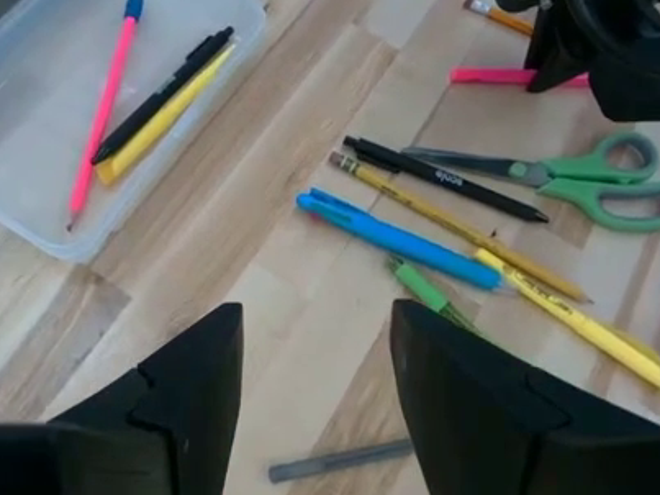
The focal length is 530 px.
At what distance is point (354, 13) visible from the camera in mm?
408

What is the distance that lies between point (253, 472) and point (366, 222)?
15.8 centimetres

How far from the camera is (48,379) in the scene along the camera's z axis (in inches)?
10.83

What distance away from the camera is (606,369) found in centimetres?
34.4

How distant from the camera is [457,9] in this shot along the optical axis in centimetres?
43.0

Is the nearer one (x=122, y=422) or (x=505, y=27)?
(x=122, y=422)

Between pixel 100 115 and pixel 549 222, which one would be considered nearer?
pixel 100 115

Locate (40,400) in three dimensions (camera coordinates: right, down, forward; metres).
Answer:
(-0.156, 0.083, 0.271)

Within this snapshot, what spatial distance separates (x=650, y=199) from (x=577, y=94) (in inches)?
3.69

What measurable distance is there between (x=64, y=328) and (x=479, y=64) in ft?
1.130

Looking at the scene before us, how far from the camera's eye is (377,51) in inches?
15.71

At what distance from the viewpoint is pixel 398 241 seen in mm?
335

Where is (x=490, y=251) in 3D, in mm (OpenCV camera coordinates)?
(102, 2, 354)

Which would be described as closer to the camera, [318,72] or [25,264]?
[25,264]

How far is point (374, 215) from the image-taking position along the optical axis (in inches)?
13.78

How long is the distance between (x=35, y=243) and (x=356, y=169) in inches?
7.94

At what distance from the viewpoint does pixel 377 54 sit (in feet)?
1.305
